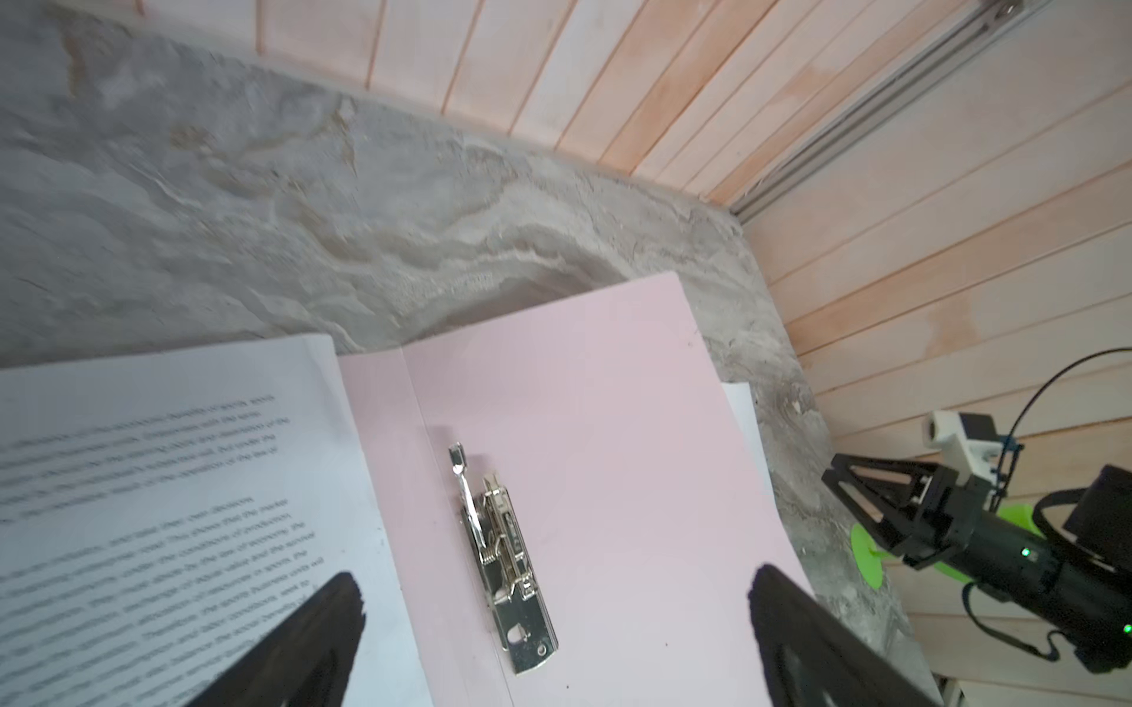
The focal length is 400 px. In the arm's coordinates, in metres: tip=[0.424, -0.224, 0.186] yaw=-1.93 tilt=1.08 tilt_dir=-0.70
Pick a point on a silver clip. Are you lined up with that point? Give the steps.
Silver clip: pixel (528, 639)
Where the gripper would land if lowered straight down: (390, 602)
Error right in the picture ≈ 0.083 m
Error up in the picture ≈ -0.018 m
Picture right, in the arm's axes = (cos(yaw), sin(yaw)) = (cos(-1.93), sin(-1.93)) = (-0.352, -0.936)
Picture up, in the arm's axes = (-sin(yaw), cos(yaw)) = (0.936, -0.352)
Move = error right × picture right + error up × picture up = 0.083 × (-0.352, -0.936) + (-0.018) × (0.936, -0.352) = (-0.046, -0.071) m
New position = tip + move = (0.424, -0.224) + (-0.046, -0.071) = (0.378, -0.295) m
Length of the move = √((-0.046)² + (-0.071)²) = 0.085 m
Lined up (within 0.02 m)? 0.085 ≥ 0.02, so no
